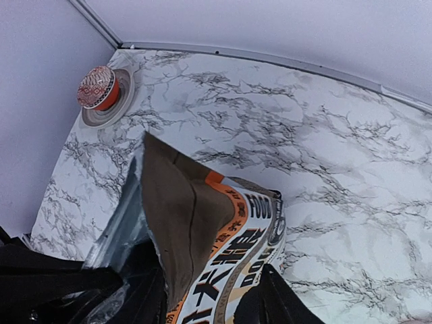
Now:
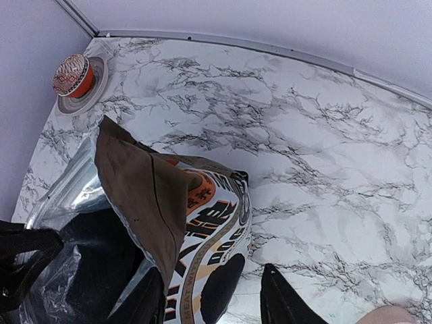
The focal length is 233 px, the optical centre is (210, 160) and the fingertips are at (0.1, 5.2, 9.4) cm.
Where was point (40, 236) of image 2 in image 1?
[99, 275]
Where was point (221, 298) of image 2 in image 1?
[255, 317]
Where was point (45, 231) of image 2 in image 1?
[105, 270]
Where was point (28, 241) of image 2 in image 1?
[87, 281]
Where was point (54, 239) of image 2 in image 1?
[114, 277]
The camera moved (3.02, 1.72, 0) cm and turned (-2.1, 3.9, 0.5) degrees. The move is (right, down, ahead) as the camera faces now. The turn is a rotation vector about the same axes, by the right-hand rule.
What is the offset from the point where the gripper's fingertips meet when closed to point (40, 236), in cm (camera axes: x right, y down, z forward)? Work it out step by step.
Match in image 1: (99, 275)
Lens distortion: too large to triangulate
Depth ~ 10.9 cm
Right of the camera ~ -10.2 cm
Down from the camera ~ 4.6 cm
Offset = (right, down, depth) - fingertips = (-10.2, 4.6, 10.9) - (0.1, 5.2, 9.4) = (-10.3, -0.6, 1.5) cm
Between the fingers? no
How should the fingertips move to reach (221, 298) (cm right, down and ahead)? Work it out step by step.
Match in image 1: (255, 317)
Lens distortion: too large to triangulate
Depth ~ 25.7 cm
Right of the camera ~ 1.4 cm
Down from the camera ~ 17.4 cm
Offset = (right, down, depth) - fingertips = (1.4, 17.4, 25.7) - (0.1, 5.2, 9.4) = (1.3, 12.2, 16.3) cm
Between the fingers? no
